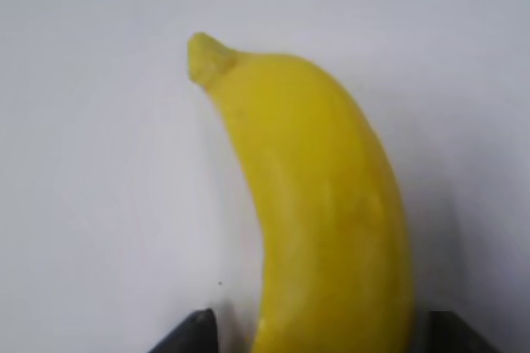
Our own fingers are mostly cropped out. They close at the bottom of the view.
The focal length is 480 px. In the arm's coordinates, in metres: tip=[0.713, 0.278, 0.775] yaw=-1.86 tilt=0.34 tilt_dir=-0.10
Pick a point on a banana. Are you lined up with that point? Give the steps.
Banana: pixel (327, 263)
Going straight down, the gripper lands at: (323, 348)
Gap right in the image ≈ 0.002 m
Gap up in the image ≈ 0.026 m
Image right, in the arm's axes = (cos(yaw), sin(yaw)) = (cos(-1.86), sin(-1.86)) = (-0.285, -0.958)
Image up, in the arm's axes = (-sin(yaw), cos(yaw)) = (0.958, -0.285)
Move = gap right × image right + gap up × image up = 0.002 × (-0.285, -0.958) + 0.026 × (0.958, -0.285) = (0.024, -0.009) m
New position = tip + move = (0.713, 0.278) + (0.024, -0.009) = (0.737, 0.269) m
Length of the move = √(0.024² + (-0.009)²) = 0.026 m
Lined up (within 0.02 m)? 0.026 ≥ 0.02, so no
